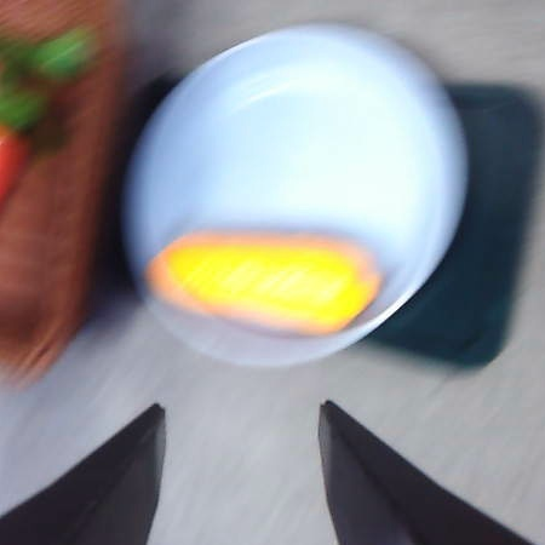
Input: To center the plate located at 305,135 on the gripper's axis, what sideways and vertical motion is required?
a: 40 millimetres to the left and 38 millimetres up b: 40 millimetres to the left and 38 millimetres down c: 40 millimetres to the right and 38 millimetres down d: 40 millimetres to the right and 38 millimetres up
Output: d
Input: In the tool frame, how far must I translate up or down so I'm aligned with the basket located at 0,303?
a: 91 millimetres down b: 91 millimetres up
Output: a
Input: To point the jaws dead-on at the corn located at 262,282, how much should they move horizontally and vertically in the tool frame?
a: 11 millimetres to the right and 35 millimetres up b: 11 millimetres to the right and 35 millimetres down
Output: b
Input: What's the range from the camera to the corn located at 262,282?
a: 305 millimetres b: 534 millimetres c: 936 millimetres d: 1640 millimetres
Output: a
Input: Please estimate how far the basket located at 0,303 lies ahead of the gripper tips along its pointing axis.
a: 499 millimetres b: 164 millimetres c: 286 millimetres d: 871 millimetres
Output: c
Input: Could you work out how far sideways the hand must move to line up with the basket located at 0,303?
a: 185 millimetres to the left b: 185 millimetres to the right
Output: a
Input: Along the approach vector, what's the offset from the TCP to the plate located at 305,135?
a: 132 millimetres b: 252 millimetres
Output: b
